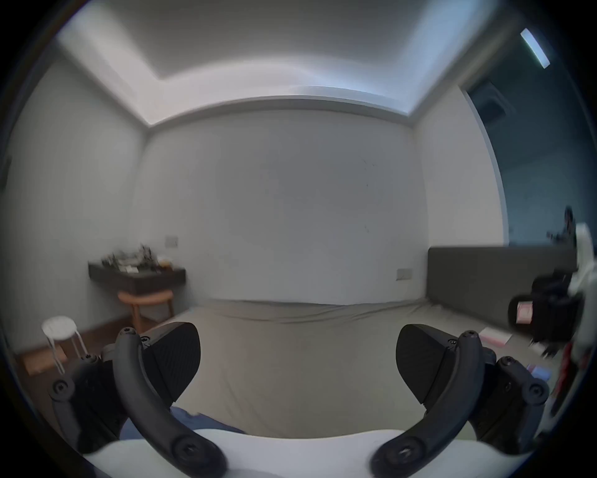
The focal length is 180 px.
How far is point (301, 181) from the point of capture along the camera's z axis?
1452 millimetres

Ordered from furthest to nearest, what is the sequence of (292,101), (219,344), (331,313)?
(292,101) > (331,313) > (219,344)

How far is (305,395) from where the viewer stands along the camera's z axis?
43.1cm

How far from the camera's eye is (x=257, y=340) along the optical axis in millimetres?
791

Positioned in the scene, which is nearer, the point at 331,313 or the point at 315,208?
the point at 331,313

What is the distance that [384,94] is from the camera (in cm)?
138.3

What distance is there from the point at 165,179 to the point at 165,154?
0.331 metres

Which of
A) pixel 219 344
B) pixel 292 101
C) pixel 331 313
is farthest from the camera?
pixel 292 101

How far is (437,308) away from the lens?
1.075 meters

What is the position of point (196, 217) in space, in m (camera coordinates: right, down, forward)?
(-0.938, -0.210, 1.447)

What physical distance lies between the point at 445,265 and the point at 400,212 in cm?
62.4

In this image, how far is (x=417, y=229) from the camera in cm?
142.4

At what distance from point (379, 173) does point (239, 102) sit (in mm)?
1524

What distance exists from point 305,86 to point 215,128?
1.042m

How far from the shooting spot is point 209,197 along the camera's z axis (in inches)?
57.20

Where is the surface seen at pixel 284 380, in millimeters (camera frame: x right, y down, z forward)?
(-53, 507, 507)

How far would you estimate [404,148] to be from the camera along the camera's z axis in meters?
1.468

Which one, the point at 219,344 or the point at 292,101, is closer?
the point at 219,344

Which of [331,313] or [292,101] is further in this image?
[292,101]

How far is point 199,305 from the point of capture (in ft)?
3.876

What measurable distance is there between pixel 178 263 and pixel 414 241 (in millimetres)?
2238

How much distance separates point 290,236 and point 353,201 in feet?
2.003

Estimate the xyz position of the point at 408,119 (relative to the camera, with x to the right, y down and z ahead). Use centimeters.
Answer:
(119.4, -130.9, 138.7)
